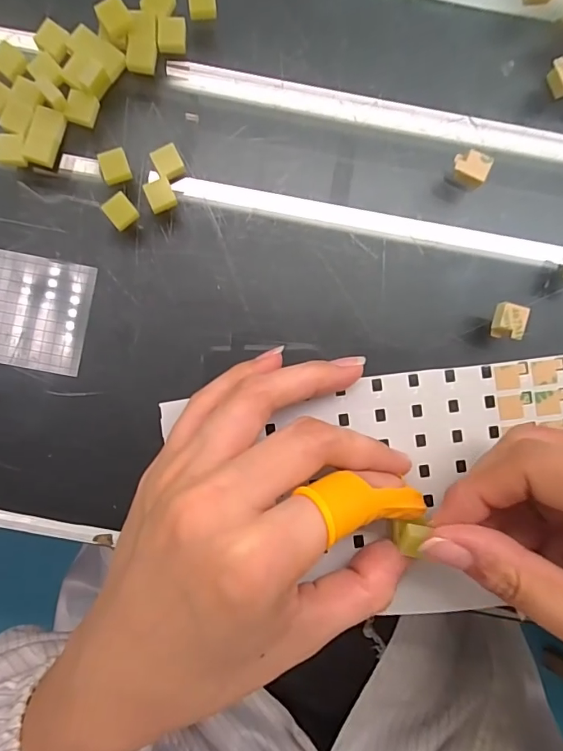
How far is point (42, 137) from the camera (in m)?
0.170
